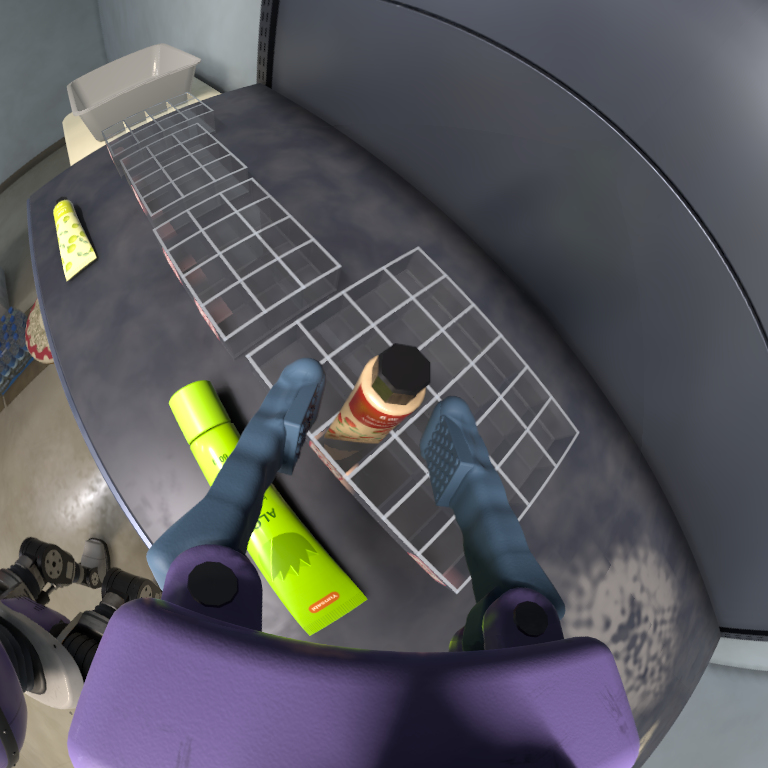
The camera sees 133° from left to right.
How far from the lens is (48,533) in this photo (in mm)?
754

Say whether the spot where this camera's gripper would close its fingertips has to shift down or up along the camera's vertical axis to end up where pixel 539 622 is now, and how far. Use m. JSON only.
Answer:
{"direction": "down", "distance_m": 0.041}

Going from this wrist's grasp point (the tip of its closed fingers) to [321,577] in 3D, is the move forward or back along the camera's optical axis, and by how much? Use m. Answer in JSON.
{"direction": "forward", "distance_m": 0.031}

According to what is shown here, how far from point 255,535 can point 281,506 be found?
22 millimetres

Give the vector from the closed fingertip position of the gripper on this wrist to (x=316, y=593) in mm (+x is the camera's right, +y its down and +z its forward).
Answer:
(-36, 111, 29)

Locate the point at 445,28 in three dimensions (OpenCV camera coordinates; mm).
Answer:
(50, -289, 153)

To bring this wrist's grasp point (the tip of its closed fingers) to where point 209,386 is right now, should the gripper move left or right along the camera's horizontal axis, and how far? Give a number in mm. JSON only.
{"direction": "left", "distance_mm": 97}

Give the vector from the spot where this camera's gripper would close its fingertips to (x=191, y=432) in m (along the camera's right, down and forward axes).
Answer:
(-0.101, 0.016, 0.022)

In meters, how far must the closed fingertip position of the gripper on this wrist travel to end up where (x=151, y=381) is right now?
0.161

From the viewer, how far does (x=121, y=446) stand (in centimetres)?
16.7

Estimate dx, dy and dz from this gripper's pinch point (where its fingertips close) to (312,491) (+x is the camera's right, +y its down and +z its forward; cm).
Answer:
(-4.0, 5.5, 5.7)

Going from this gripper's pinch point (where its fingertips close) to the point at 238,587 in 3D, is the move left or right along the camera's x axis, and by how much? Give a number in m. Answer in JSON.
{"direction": "left", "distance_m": 0.022}

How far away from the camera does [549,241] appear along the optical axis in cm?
24.2

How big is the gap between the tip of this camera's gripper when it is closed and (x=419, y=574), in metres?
0.129

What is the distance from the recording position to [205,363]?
198 mm

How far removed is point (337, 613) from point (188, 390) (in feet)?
0.516

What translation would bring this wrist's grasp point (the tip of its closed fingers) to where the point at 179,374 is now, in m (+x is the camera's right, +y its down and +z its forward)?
(-0.132, -0.017, 0.056)

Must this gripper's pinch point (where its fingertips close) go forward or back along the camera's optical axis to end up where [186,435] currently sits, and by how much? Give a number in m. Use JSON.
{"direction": "forward", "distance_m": 0.025}

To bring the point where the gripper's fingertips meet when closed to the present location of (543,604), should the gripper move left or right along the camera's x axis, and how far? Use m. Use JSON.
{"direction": "right", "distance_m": 0.040}

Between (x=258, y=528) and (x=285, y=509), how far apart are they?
0.019 metres
